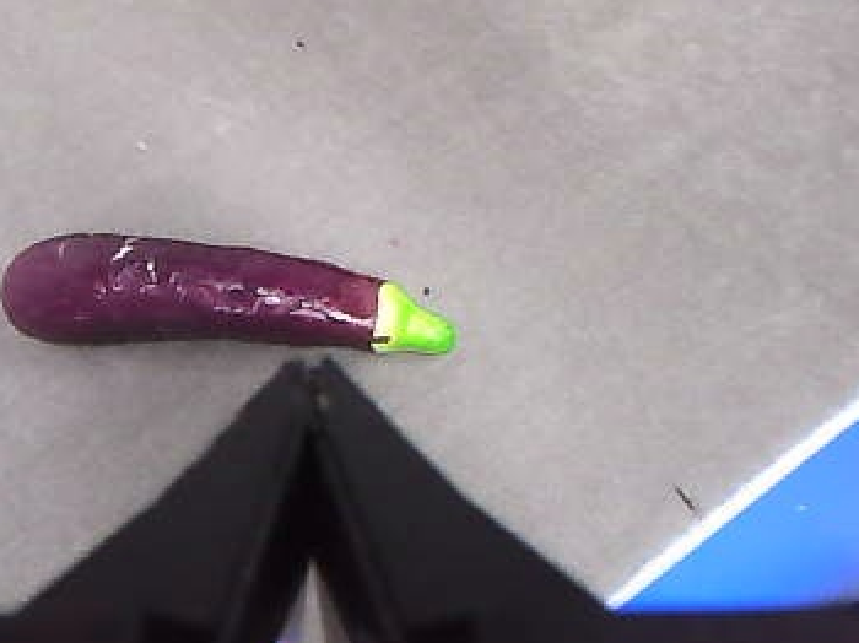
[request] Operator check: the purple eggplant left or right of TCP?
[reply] Left.
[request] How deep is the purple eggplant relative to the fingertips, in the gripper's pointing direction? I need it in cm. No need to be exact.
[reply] ~25 cm.
